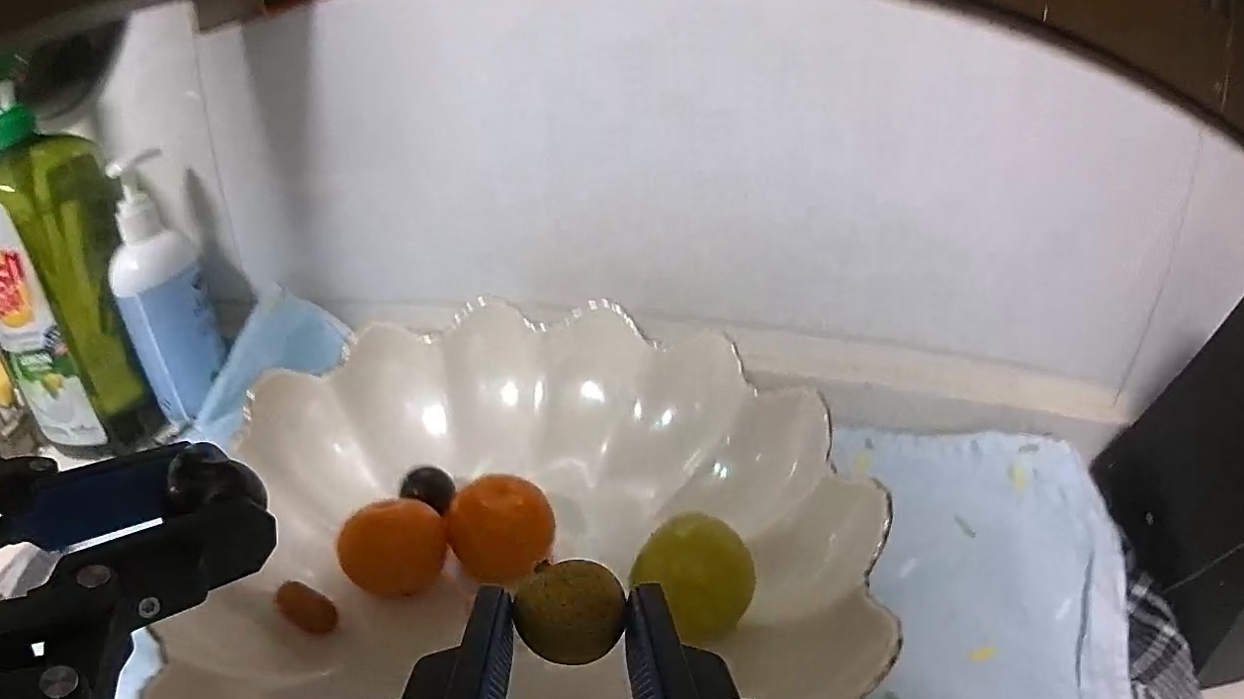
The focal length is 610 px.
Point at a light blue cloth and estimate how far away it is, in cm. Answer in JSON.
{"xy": [1002, 570], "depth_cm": 24.2}
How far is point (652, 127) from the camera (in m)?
0.265
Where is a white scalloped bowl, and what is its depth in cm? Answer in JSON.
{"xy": [634, 432], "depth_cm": 30.2}
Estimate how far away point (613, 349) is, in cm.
31.3
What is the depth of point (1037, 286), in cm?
26.3
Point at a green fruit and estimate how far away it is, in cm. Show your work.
Location: (705, 570)
Opposite edges: (657, 529), (739, 618)
Size in pixels = √((739 - 657)² + (618 - 529)²) = 121 px
Real size ≈ 4.5 cm
Distance = focal length × real size / size in pixels = 610 × 4.5 / 121 = 22.7 cm
